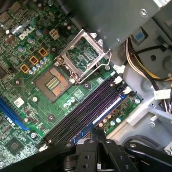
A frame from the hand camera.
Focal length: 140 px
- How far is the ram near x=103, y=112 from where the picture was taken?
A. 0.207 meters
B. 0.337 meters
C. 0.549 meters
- A
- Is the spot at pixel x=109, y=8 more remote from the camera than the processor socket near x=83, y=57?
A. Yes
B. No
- B
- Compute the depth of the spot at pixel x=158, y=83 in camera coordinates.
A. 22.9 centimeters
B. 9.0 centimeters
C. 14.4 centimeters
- A
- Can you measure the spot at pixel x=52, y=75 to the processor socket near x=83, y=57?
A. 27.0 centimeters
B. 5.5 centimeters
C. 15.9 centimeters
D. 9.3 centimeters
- B
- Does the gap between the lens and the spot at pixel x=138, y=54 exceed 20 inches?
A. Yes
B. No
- B
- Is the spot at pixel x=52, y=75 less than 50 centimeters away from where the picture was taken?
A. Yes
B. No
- A
